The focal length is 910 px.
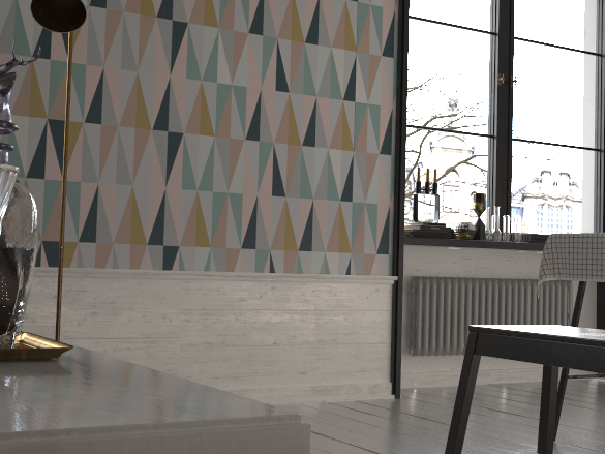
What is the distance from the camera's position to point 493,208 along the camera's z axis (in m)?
5.18

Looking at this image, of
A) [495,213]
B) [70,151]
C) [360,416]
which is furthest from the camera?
[495,213]

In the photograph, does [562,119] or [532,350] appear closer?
[532,350]

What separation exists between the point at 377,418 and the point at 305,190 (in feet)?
3.59

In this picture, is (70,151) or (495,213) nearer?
(70,151)

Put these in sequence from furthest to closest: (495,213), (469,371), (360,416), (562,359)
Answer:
(495,213) → (360,416) → (469,371) → (562,359)

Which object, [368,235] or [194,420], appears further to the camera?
[368,235]

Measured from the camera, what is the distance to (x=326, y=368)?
4319 mm

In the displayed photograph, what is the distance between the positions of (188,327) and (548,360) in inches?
68.0

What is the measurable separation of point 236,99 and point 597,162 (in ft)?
8.65

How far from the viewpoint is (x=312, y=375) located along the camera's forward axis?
4280 mm

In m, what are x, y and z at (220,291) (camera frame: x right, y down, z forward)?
(-0.36, 0.28, 4.04)

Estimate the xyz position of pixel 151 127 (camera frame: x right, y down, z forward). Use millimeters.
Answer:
(-646, -425, 3883)

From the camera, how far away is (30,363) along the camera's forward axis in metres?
1.10

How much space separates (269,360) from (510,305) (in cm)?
168

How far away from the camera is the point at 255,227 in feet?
13.6

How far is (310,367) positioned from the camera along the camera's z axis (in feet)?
14.0

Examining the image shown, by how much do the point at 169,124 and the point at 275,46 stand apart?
0.66 metres

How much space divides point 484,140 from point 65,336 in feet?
145

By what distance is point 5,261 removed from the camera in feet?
3.79

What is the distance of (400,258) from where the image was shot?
453 centimetres

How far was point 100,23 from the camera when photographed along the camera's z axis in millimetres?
3770

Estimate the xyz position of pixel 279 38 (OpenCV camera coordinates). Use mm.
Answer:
(-106, -873, 4226)
